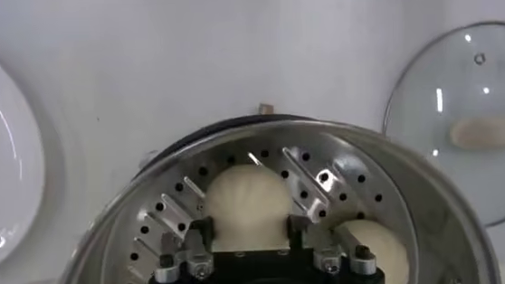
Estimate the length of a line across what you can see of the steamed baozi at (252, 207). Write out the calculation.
True span ≈ 6.7 cm
Opposite edges: (205, 210), (292, 205)
Apparent span = √((292 - 205)² + (210 - 205)²) = 87 px
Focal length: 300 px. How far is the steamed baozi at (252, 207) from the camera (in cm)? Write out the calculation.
Distance = focal length × true span / apparent span = 300 × 6.7 / 87 = 23.1 cm
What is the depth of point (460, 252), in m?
0.23
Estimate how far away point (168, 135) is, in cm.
38.6
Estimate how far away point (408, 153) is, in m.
0.18
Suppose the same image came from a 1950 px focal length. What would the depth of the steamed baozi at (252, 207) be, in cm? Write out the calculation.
Distance = focal length × true span / apparent span = 1950 × 6.7 / 87 = 150.2 cm
